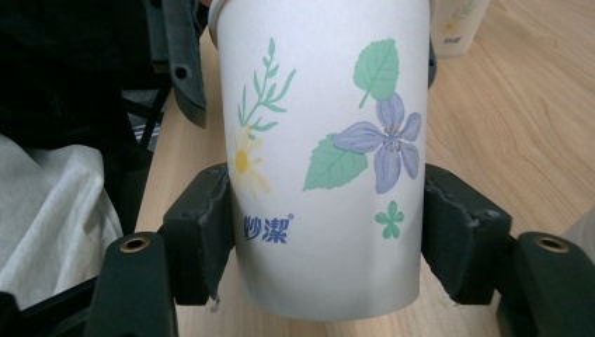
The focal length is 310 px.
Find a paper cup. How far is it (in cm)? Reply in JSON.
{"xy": [324, 59], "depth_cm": 6.8}
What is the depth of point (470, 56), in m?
0.310
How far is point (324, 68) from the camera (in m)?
0.068
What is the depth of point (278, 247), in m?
0.075
